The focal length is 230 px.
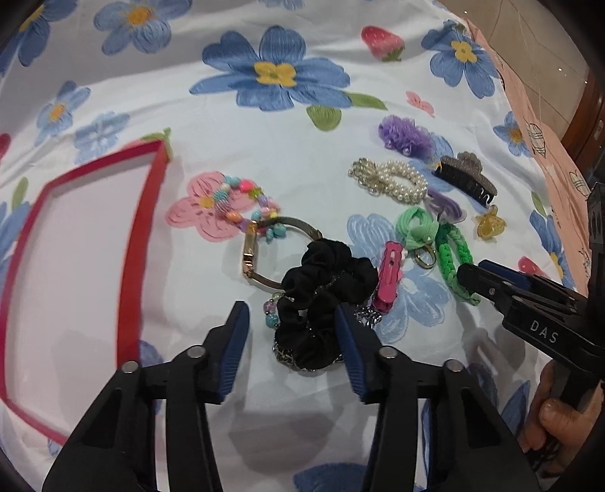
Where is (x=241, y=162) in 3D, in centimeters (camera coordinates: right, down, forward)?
(-5.1, -8.7, 22.0)

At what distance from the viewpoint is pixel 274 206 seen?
0.640 ft

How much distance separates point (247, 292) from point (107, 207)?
0.592 feet

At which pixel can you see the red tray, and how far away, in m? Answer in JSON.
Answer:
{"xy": [148, 235], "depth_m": 0.167}

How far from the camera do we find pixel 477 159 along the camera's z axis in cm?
22.7

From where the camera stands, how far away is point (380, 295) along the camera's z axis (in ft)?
0.490

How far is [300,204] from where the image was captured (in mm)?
198

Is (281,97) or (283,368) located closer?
(283,368)

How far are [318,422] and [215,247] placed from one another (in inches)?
5.57

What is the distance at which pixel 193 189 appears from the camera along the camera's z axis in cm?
20.1

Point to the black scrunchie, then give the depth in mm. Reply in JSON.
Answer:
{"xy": [324, 302], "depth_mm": 129}

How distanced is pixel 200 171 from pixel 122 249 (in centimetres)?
10.8

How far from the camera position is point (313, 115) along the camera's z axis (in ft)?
0.886

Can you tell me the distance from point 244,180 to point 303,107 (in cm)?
15.9

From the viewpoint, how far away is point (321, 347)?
12.1cm

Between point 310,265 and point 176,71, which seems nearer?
point 310,265

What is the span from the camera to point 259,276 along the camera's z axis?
157 mm

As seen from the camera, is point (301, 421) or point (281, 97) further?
point (281, 97)

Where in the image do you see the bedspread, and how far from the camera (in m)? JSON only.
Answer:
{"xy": [302, 159], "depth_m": 0.228}

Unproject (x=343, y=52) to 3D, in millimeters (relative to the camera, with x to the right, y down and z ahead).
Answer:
(109, -416, 354)
